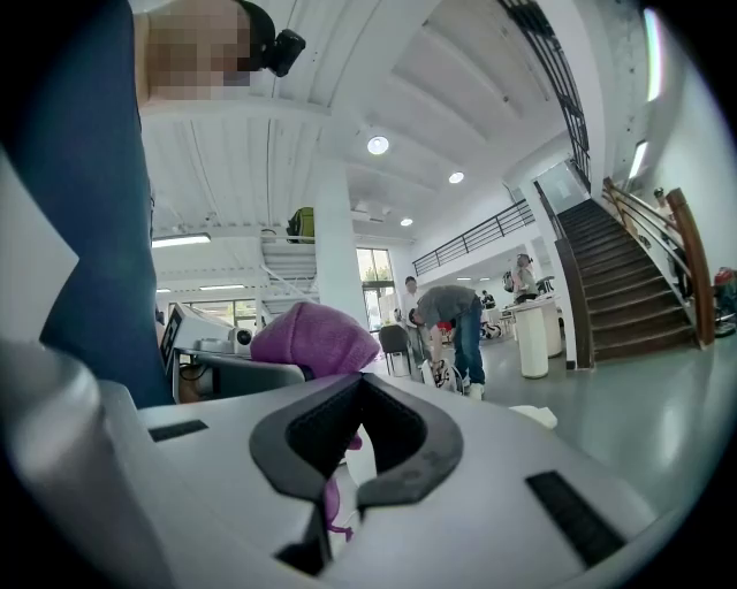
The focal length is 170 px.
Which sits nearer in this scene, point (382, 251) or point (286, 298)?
point (286, 298)

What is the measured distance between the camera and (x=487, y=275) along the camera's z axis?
6.368 m

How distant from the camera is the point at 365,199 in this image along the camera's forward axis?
597.6 cm

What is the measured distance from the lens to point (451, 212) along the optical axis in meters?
6.466

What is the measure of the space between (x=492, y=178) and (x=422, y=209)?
3037 millimetres

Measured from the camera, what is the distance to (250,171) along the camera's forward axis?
4.844ft

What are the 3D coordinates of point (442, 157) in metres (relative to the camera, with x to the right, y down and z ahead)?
(2.414, -4.202, 4.431)

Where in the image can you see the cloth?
[312, 339]

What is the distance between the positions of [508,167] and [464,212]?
233.9 cm

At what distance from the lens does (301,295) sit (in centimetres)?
120.3

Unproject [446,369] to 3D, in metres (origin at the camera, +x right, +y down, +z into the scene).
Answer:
(0.774, 0.771, 1.511)

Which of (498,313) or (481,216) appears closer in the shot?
(498,313)

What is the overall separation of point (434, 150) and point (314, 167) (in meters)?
4.962

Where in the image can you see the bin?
[532, 418]

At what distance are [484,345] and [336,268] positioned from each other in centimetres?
351.8

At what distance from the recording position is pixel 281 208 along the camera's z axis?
219.3 cm

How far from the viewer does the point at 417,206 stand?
258.78 inches

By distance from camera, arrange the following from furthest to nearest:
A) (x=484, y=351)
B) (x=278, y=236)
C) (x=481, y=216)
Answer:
1. (x=481, y=216)
2. (x=484, y=351)
3. (x=278, y=236)

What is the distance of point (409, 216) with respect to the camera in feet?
23.275
